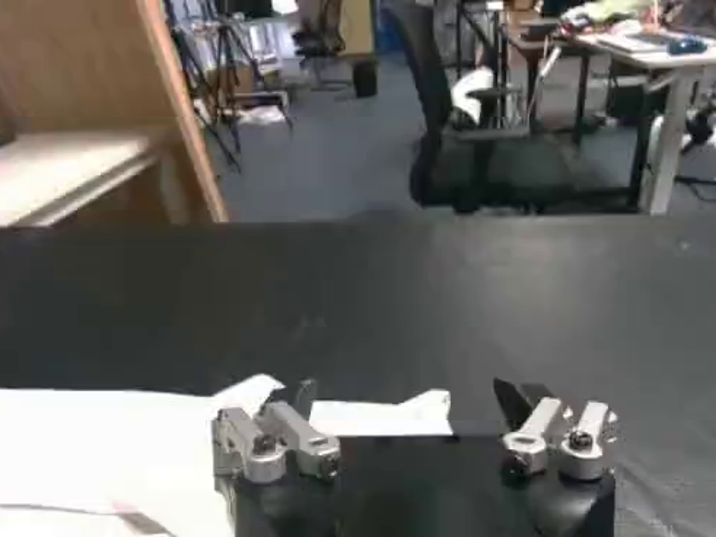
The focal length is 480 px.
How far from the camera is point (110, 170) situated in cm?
103.9

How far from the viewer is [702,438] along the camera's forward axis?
0.899 feet

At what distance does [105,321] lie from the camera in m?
0.483

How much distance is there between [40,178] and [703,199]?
8.512ft

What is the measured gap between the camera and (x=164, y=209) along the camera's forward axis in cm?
133.3

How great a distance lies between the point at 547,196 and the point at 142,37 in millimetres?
1287

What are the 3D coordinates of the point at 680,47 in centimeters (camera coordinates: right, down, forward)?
(86.7, -59.3, 122.5)

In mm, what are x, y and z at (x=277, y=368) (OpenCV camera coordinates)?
(-64, 80, 386)

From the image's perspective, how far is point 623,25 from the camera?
1.725 metres

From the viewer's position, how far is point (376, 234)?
567 millimetres

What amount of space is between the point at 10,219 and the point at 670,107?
66.11 inches

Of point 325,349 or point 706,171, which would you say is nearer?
point 325,349

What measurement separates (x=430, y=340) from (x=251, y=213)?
2585 millimetres

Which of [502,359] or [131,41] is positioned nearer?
[502,359]

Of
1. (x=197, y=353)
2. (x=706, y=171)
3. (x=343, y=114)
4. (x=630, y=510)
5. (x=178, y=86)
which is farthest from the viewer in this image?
(x=343, y=114)

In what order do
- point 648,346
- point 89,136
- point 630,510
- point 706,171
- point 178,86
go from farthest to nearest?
point 706,171 > point 89,136 > point 178,86 > point 648,346 > point 630,510

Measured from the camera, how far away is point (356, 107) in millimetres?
4820

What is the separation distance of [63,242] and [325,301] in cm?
43.1

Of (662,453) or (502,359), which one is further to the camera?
(502,359)

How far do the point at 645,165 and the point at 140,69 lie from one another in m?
2.261

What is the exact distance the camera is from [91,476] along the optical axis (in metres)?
0.298

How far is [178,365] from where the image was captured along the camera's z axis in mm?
408

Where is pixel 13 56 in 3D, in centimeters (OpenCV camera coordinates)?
(-97.8, -60.2, 140.3)
